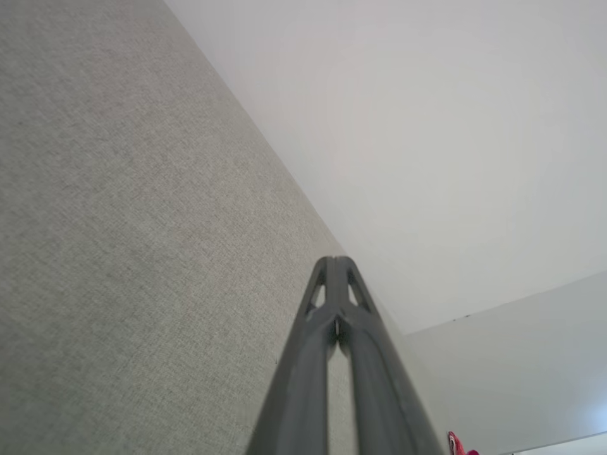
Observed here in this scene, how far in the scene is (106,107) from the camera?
0.220 metres

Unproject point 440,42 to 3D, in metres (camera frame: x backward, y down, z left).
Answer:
(-0.465, -0.297, -0.218)

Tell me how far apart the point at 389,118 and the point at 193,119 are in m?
0.379

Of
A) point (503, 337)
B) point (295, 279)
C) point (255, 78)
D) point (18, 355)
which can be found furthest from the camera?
point (503, 337)

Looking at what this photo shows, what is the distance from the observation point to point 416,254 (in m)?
0.718

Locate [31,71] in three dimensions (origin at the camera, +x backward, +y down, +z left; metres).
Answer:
(-0.187, -0.090, 0.157)

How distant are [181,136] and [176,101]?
1.69 inches

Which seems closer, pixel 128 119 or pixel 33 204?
pixel 33 204

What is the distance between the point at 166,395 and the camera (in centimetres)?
17.4

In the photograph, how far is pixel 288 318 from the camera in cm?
27.8

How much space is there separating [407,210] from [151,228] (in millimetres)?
553

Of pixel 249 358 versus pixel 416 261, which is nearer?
pixel 249 358

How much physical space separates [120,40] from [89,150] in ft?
0.430

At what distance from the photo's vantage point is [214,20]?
20.21 inches

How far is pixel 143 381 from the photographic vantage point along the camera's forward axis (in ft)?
0.550

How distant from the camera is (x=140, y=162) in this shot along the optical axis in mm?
223

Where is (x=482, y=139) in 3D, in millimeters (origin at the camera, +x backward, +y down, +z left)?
(-545, -164, -334)

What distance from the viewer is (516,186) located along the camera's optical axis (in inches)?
23.01

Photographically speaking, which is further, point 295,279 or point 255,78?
point 255,78

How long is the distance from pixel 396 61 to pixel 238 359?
1.643ft

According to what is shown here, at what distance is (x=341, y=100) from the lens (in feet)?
1.816

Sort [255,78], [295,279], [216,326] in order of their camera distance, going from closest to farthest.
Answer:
[216,326]
[295,279]
[255,78]

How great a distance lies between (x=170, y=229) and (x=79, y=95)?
0.102 metres
